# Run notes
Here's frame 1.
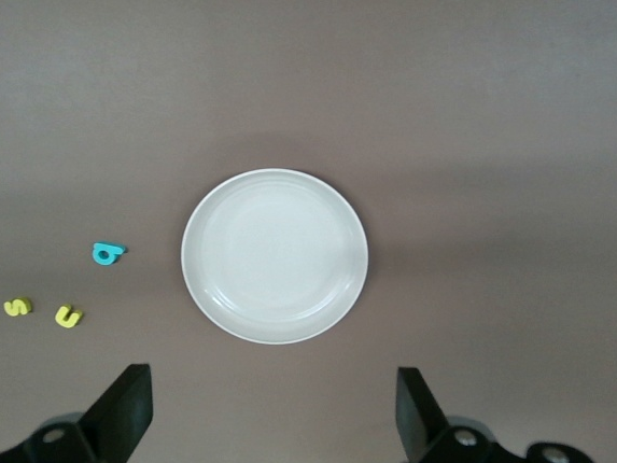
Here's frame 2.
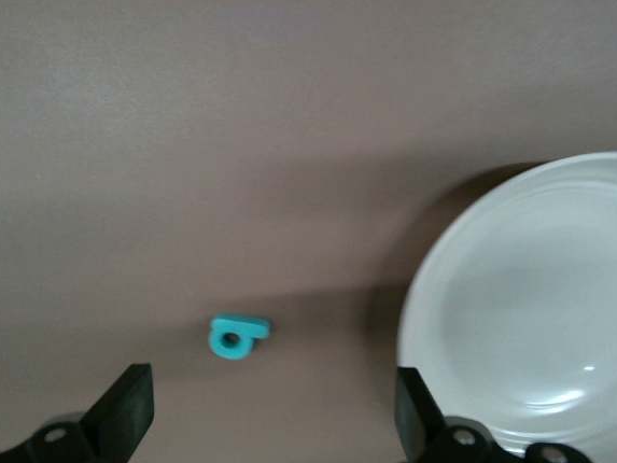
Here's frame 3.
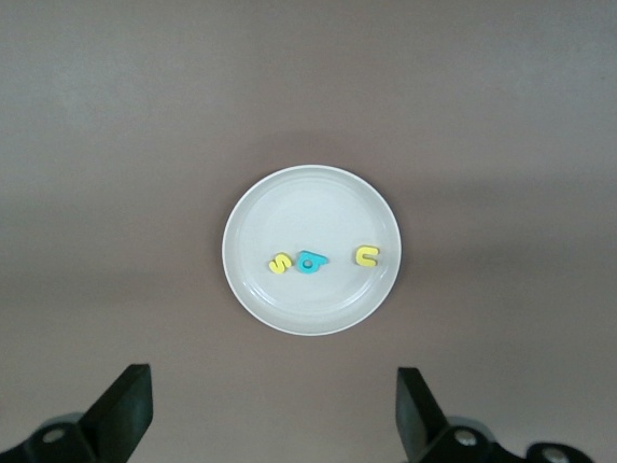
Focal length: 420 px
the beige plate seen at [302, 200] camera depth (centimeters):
47.0
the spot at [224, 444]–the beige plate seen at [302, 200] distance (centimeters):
34.5
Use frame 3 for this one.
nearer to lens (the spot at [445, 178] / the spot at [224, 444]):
spot at [445, 178]
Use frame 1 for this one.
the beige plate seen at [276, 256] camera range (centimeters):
46.7
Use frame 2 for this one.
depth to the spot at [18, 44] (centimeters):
20.5
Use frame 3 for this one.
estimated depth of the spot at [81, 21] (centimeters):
42.4
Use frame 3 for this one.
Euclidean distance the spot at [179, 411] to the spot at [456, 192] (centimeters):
44.2
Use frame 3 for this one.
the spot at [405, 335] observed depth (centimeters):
51.7
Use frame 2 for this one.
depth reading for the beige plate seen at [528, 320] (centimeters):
24.4
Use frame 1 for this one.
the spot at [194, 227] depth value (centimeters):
44.0
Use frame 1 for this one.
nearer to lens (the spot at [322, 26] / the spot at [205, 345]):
spot at [322, 26]
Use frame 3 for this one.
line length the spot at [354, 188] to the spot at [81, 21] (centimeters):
33.7
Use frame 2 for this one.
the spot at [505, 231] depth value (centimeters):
22.9
